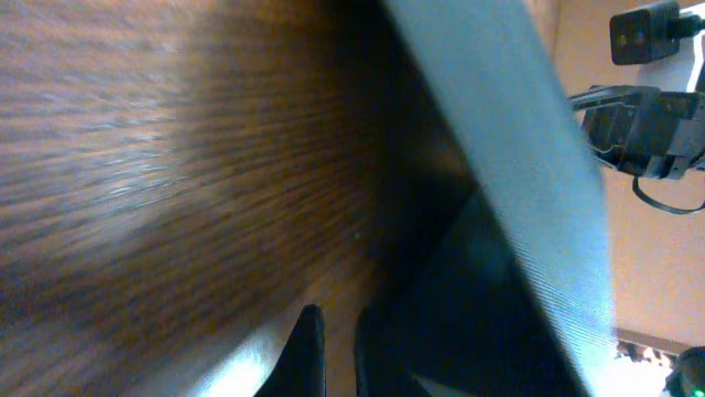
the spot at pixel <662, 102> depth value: 27.2 cm
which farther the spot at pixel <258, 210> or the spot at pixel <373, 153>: the spot at pixel <373, 153>
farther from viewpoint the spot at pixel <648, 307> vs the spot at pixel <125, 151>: the spot at pixel <648, 307>
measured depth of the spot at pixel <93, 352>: 6.2 cm
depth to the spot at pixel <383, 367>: 6.7 cm
